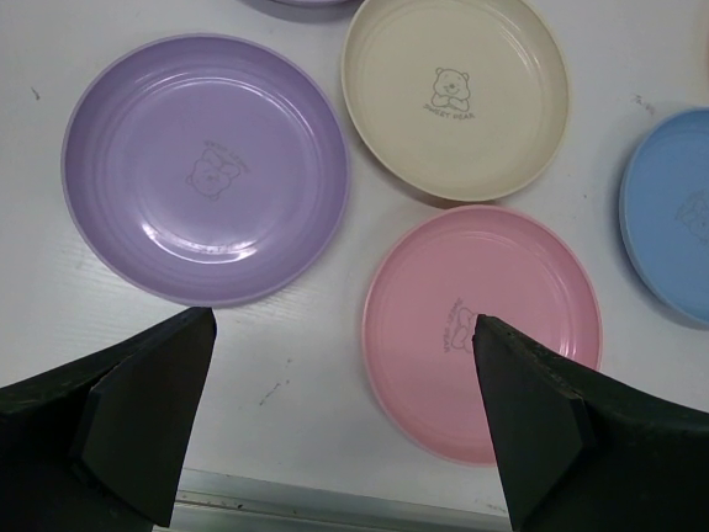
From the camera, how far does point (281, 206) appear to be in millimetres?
370

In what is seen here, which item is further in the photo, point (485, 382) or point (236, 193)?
point (236, 193)

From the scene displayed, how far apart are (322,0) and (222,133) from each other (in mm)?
133

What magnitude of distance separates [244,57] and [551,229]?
0.944 feet

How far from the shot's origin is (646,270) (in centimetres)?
42.3

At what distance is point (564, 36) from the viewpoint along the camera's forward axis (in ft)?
1.441

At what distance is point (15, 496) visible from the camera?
0.219ft

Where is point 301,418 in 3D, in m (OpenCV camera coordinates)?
(-0.039, 0.113, 0.360)

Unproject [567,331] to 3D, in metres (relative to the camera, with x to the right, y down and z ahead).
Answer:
(0.181, 0.056, 0.407)

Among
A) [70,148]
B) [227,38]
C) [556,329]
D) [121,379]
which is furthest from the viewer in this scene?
[556,329]

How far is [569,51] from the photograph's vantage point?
1.440 feet

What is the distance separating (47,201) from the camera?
343 millimetres

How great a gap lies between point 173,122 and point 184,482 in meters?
0.262

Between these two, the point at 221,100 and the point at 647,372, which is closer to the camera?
the point at 221,100

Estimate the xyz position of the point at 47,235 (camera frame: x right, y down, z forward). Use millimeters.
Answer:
(-216, -21, 341)

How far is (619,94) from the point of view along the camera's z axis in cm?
44.4

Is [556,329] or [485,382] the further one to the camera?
[556,329]

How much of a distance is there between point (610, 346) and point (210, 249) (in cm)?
34.3

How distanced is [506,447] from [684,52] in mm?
516

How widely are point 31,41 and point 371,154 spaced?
0.865 feet

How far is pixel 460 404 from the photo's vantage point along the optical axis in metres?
0.383

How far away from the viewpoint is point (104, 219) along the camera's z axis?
34.0cm

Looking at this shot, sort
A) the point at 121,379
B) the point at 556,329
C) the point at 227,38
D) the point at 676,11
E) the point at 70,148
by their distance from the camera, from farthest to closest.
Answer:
1. the point at 676,11
2. the point at 556,329
3. the point at 227,38
4. the point at 70,148
5. the point at 121,379
